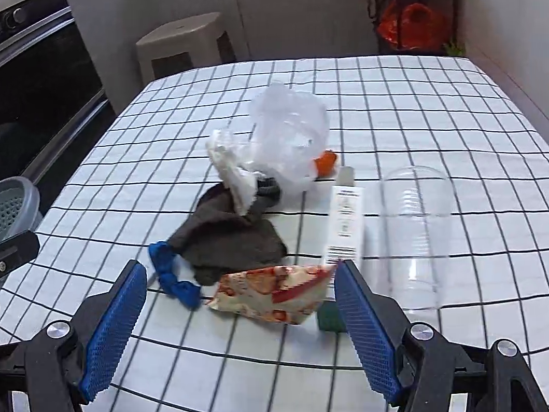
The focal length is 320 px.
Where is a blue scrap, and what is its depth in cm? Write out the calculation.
Location: (170, 278)
Edges: (149, 244), (196, 309)
Span in the image = sqrt((196 - 149)^2 + (309 - 244)^2) = 80 px
Real span ≈ 6.7 cm
Distance from the camera = focal length * real span / span in the image = 320 * 6.7 / 80 = 26.8 cm
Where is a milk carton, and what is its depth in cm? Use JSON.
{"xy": [345, 222], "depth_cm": 21.5}
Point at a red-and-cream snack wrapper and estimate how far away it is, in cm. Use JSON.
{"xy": [275, 294], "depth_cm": 17.0}
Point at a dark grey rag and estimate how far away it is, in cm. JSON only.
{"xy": [234, 243], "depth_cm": 26.0}
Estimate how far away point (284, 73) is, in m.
0.528
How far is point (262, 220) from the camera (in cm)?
27.2
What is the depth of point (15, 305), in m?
0.282
